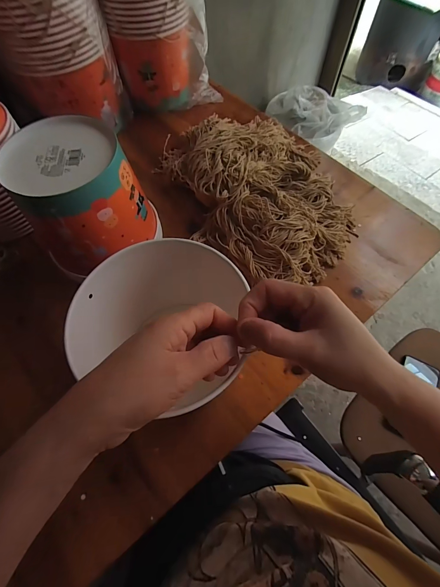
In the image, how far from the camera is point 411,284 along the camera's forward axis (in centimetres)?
115.3

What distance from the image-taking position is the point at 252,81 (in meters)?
1.08

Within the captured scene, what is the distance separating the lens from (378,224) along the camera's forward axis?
1.480 ft

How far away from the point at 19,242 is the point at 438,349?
864mm

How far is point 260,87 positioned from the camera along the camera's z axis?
3.597ft

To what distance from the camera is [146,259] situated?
0.30 m

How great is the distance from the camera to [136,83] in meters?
0.53

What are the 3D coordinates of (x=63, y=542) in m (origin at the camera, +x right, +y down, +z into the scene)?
(-0.159, 0.254, 0.287)

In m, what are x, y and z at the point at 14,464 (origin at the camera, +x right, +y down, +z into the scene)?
(-0.113, 0.094, 0.155)

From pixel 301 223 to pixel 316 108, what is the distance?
0.90 meters

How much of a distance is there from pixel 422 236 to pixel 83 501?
57.4cm

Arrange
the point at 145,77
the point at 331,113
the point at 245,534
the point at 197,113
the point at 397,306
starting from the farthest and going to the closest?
the point at 397,306 > the point at 331,113 > the point at 197,113 > the point at 145,77 > the point at 245,534

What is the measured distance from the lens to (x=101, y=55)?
0.44 meters

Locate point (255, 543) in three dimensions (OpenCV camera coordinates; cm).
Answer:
(3.3, 23.6, 26.6)

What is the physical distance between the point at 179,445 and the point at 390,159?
6.466 ft

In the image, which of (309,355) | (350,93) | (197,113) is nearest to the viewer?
(309,355)

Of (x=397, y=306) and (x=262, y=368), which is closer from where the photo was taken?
(x=262, y=368)

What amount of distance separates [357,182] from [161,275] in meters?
0.39

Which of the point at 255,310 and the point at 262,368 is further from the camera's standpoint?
the point at 262,368

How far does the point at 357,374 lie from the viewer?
0.642 ft

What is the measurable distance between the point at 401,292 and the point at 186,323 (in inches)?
48.33

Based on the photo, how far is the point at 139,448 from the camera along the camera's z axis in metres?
0.32

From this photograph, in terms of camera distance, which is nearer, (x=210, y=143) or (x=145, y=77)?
(x=210, y=143)
